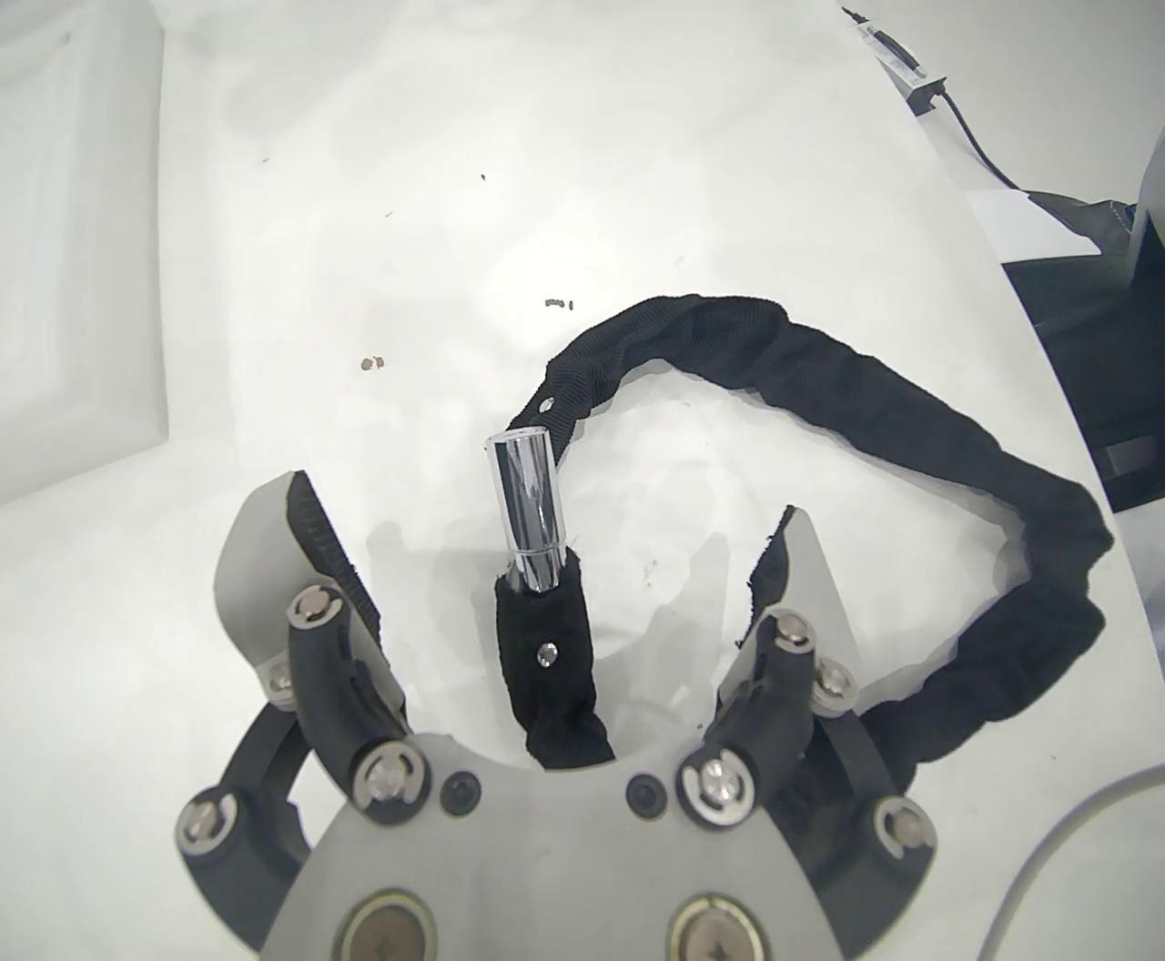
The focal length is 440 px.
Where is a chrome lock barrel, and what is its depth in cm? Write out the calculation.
Position in the image: (527, 497)
Edges: (515, 429), (547, 589)
Span in pixels = √((547 - 515)² + (589 - 429)²) = 163 px
Real span ≈ 4.3 cm
Distance = focal length · real span / span in pixels = 440 · 4.3 / 163 = 11.6 cm
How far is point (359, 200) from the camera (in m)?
0.195
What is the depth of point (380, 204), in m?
0.194
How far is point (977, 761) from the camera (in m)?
0.135
